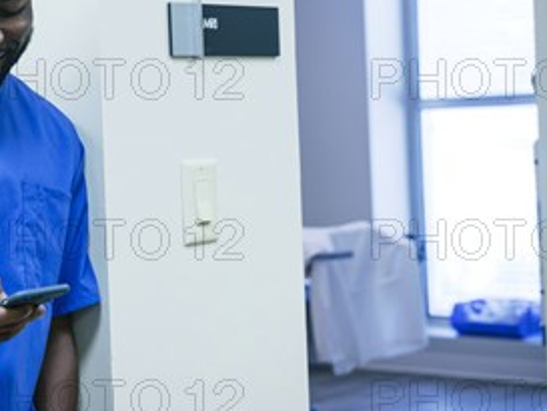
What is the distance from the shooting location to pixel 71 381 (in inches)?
71.5

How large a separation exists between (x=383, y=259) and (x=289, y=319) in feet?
12.7

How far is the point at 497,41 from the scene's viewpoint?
6.32 m

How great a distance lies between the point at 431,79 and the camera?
21.4 ft

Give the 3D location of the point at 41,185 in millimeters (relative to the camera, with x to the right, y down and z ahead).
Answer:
(-301, -25, 1657)

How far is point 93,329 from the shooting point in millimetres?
1824

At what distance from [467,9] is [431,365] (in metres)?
1.76

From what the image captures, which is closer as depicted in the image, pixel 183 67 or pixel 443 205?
pixel 183 67

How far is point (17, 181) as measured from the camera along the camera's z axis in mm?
1615

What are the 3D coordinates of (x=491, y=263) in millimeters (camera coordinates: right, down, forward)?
(1061, 280, 6428)

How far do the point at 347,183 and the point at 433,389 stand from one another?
1102 mm

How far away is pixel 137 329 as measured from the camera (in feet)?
6.03

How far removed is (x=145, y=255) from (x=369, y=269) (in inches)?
157

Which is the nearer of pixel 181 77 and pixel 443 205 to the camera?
pixel 181 77

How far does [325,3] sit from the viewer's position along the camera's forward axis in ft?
21.5

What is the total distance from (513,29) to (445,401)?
180 cm

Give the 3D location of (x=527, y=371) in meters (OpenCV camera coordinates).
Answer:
(1.17, 0.76, 6.13)

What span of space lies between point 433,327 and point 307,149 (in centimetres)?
110

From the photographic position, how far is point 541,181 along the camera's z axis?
301cm

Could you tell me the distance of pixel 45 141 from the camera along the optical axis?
1692 millimetres

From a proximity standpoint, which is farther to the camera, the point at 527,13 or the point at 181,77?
the point at 527,13
